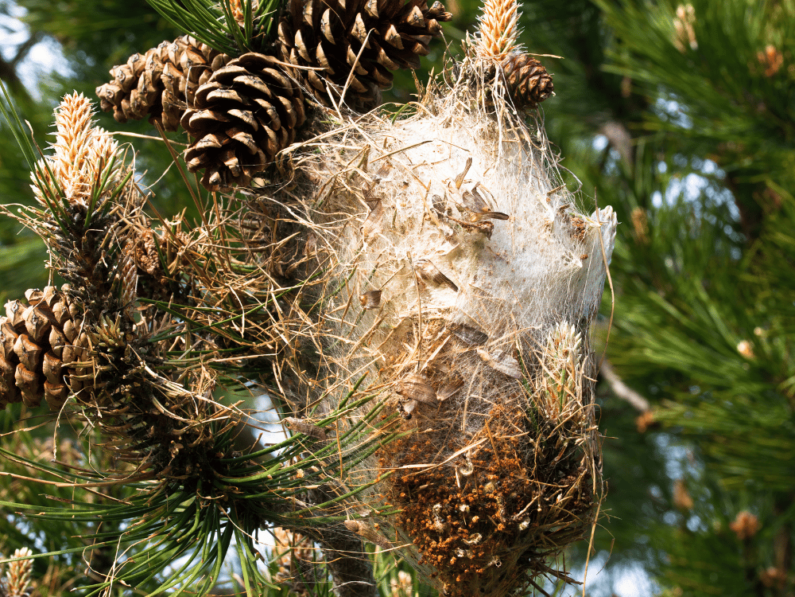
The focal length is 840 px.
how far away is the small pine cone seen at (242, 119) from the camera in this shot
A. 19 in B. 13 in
B
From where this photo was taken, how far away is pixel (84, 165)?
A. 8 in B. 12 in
B
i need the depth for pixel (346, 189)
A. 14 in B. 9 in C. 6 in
A
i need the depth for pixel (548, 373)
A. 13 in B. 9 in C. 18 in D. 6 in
A
